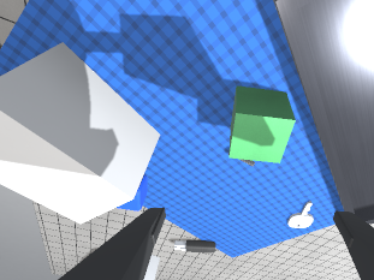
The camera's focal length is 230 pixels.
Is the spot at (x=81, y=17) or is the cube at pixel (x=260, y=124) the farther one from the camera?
The spot at (x=81, y=17).

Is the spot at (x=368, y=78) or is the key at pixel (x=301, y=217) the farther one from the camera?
The key at pixel (x=301, y=217).

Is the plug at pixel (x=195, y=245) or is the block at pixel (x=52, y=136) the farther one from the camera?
The plug.

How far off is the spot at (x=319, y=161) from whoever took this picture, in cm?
18.6 centimeters.

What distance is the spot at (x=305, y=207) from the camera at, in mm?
224 millimeters.

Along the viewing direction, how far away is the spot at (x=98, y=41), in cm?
16.2 centimeters.

